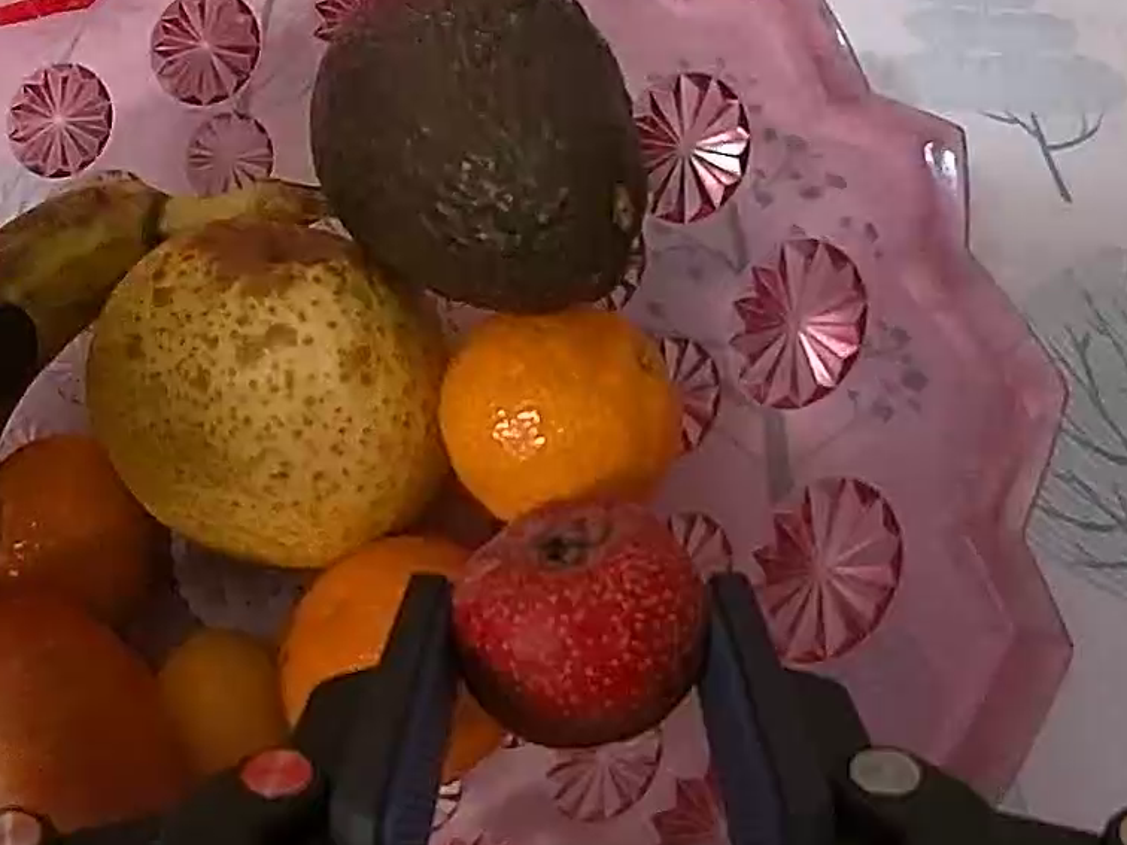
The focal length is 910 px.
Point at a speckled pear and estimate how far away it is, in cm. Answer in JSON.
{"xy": [261, 388], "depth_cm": 13.7}
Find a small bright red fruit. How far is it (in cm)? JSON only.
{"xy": [582, 619], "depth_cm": 10.2}
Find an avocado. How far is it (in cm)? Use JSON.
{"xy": [477, 134], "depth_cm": 12.8}
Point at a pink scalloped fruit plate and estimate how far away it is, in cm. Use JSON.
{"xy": [962, 291], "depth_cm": 12.8}
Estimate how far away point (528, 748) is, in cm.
15.0
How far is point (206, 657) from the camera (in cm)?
15.1
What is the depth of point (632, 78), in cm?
17.9
